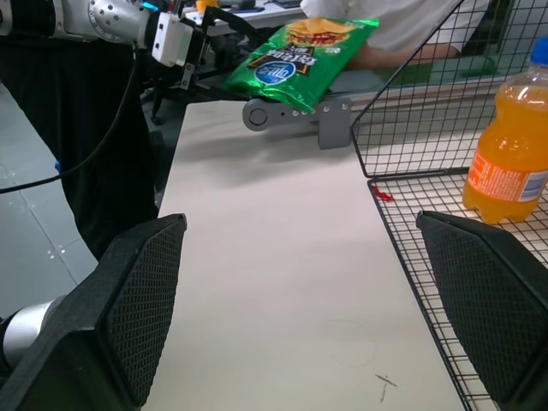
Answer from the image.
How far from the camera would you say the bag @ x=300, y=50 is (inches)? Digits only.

17.5

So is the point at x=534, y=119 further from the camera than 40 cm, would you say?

No

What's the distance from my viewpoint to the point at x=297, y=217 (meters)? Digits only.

0.348

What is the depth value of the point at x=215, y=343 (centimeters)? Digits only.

24.6

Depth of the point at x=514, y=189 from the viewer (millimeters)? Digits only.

289

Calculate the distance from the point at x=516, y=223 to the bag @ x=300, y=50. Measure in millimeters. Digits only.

321

